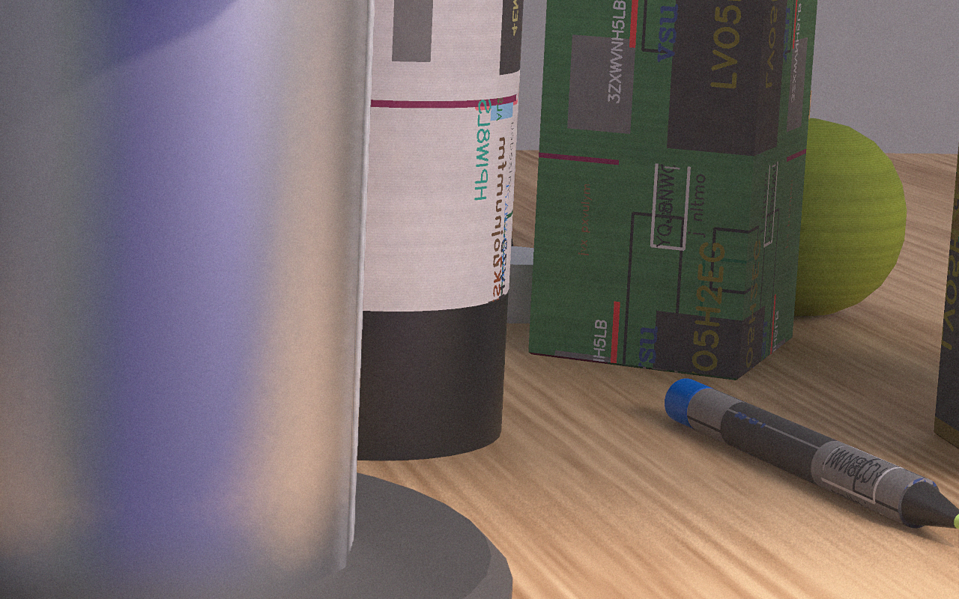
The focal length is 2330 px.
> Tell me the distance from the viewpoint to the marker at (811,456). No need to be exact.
From where the picture was taken, the marker at (811,456) is about 24 inches away.
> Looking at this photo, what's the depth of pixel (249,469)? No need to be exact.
In this image, the depth of pixel (249,469) is roughly 15 inches.
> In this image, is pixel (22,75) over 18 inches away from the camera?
No
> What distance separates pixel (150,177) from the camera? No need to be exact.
Pixel (150,177) is at a depth of 14 inches.
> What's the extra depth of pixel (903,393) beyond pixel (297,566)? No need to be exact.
Subtracting the depth of pixel (297,566) from that of pixel (903,393) gives 13 inches.
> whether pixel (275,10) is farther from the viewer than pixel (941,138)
No
